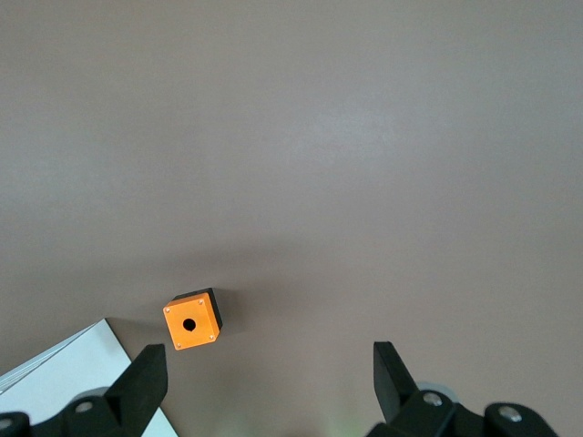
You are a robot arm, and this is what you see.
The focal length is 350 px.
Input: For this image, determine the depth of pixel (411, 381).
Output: roughly 0.115 m
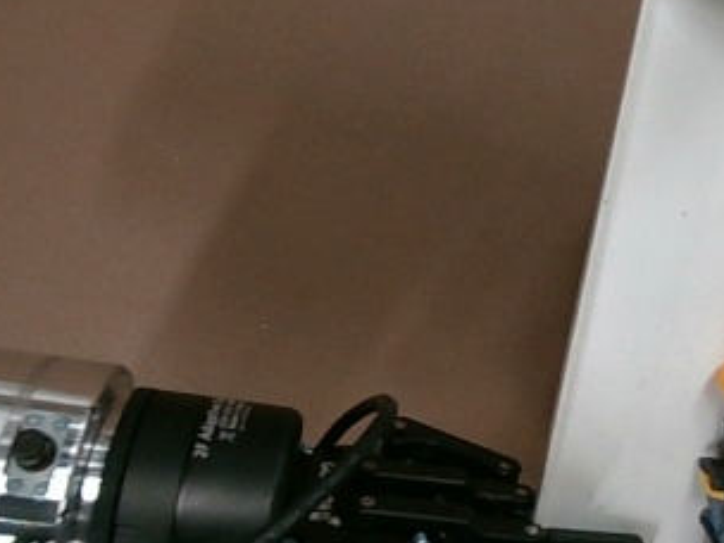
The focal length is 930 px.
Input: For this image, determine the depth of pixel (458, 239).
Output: roughly 0.540 m
